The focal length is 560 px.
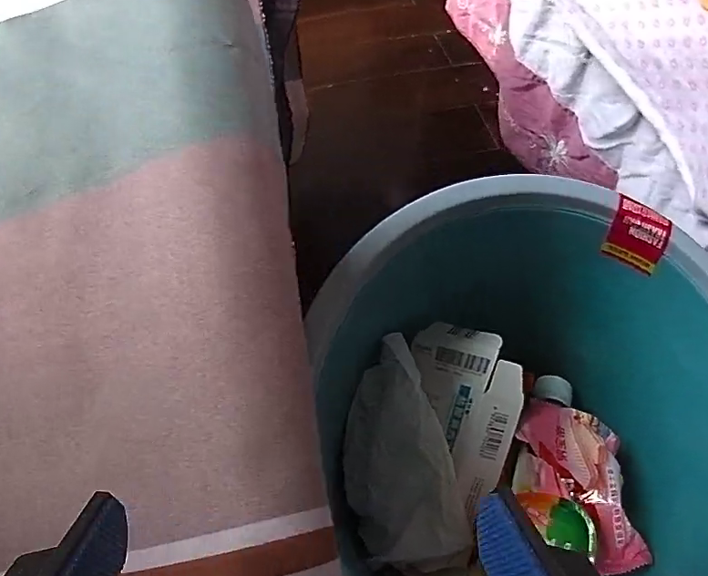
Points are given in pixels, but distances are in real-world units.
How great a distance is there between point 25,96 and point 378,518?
0.268 m

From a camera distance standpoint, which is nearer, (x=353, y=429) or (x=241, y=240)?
(x=241, y=240)

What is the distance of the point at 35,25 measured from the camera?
9.65 inches

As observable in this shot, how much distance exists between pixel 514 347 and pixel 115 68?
29.2cm

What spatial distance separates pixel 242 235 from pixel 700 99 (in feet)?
0.969

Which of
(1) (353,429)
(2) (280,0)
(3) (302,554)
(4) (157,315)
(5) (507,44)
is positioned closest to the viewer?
(3) (302,554)

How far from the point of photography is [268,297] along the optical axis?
173 millimetres

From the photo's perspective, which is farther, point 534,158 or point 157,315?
point 534,158

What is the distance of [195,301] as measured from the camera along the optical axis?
0.169 m

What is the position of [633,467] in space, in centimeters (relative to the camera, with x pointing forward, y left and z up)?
(32.2, -18.7, -11.1)

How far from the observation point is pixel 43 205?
18.9cm

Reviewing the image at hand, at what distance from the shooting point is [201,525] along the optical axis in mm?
139

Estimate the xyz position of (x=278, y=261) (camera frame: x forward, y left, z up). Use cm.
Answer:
(18.2, 2.5, 0.9)

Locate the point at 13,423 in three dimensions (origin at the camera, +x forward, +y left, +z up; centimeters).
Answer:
(15.2, 10.9, -4.1)

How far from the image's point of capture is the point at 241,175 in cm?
19.1

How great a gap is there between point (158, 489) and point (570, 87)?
1.506 ft

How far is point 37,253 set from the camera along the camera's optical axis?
18.0 centimetres

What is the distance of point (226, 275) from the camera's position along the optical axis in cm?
17.3

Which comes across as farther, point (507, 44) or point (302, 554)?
point (507, 44)

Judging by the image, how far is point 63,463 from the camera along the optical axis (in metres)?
0.146

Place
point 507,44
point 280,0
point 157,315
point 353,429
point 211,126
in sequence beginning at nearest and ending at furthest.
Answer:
point 157,315 < point 211,126 < point 353,429 < point 280,0 < point 507,44

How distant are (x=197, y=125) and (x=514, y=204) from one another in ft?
0.484

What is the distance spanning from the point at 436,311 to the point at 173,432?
193 mm
